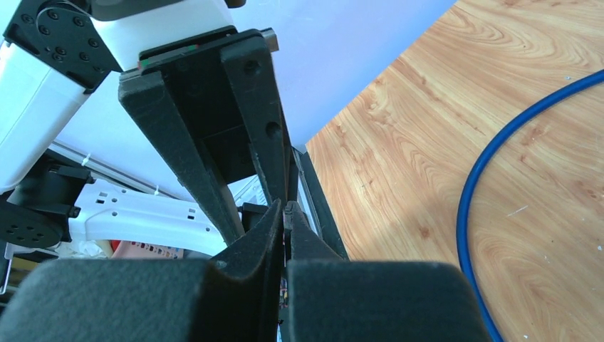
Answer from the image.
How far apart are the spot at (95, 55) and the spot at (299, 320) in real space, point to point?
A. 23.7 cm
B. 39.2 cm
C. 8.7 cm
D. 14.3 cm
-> A. 23.7 cm
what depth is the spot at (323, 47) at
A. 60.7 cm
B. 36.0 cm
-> A. 60.7 cm
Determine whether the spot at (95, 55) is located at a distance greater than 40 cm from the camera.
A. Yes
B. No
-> B. No
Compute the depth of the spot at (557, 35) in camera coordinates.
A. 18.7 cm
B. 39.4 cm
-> B. 39.4 cm
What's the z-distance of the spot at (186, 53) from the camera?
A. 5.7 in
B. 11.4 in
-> A. 5.7 in
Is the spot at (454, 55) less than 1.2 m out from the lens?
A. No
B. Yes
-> B. Yes
